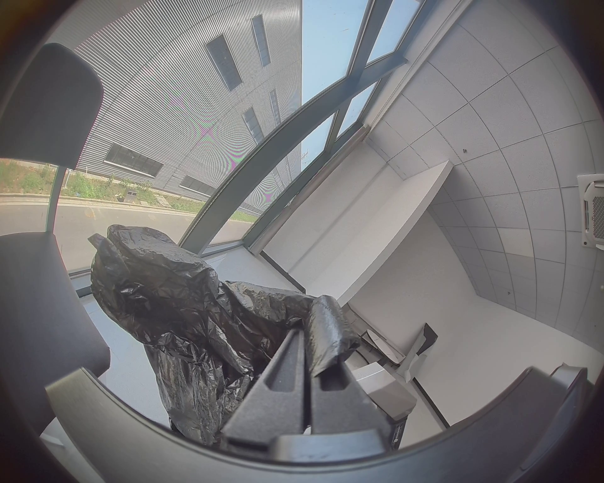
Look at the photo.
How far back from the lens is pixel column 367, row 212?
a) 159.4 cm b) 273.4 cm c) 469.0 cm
b
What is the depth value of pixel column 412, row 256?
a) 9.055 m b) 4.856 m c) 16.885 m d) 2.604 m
d
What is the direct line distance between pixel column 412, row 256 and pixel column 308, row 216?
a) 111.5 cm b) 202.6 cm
b
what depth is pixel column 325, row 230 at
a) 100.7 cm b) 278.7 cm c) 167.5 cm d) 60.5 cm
b
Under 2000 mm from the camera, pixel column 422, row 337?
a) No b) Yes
a
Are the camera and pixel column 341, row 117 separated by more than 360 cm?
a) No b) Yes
a
